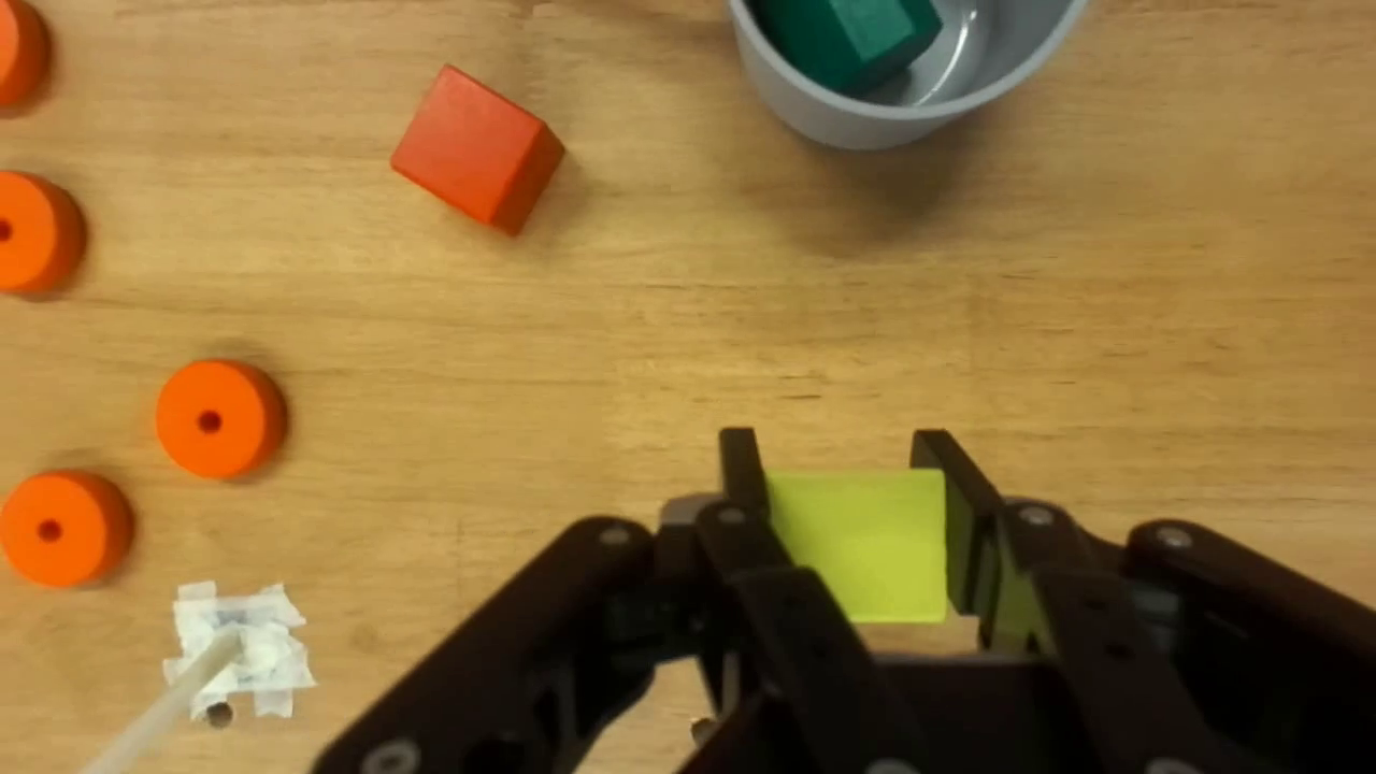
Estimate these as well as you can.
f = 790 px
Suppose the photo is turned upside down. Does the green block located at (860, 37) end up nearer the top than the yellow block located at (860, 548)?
No.
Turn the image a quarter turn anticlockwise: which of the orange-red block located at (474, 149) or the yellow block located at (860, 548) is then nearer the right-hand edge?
The yellow block.
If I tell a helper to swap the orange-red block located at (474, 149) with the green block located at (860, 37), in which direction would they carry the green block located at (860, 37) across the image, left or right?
Left.
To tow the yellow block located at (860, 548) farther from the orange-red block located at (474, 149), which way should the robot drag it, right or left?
Right.
